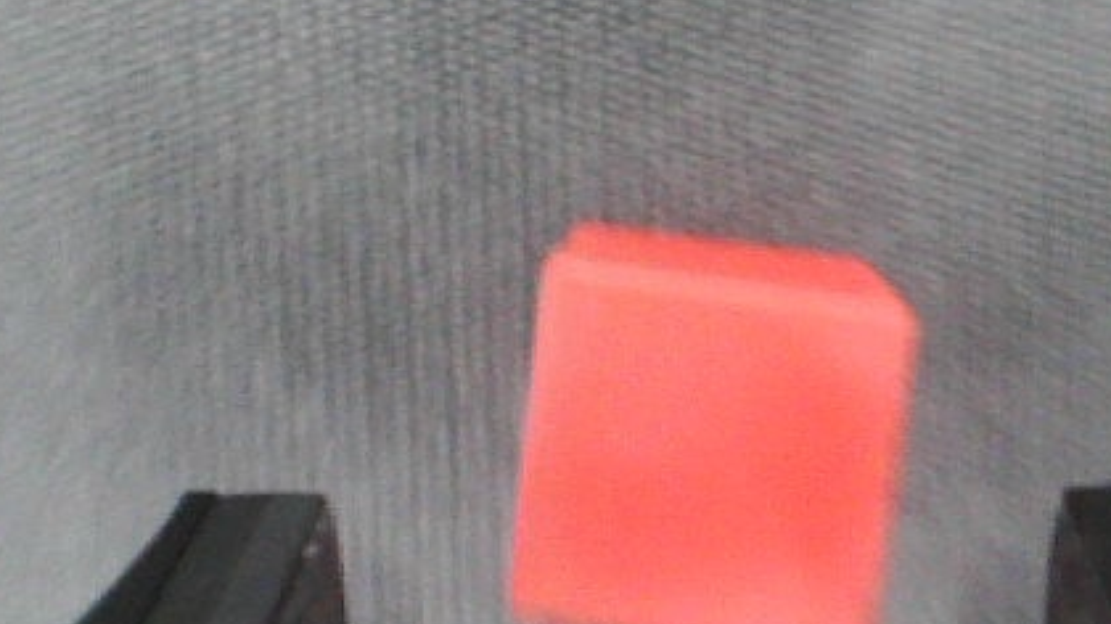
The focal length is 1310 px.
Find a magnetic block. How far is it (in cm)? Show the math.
Pixel: (712, 448)
Opposite edges: (524, 423), (899, 470)
Size in the image = √((899 - 524)² + (470 - 423)²) = 378 px
Real size ≈ 3.5 cm
Depth = focal length · real size / size in the image = 1310 · 3.5 / 378 = 12.1 cm
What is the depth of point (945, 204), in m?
0.155
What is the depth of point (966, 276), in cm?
15.6
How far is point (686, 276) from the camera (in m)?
0.122
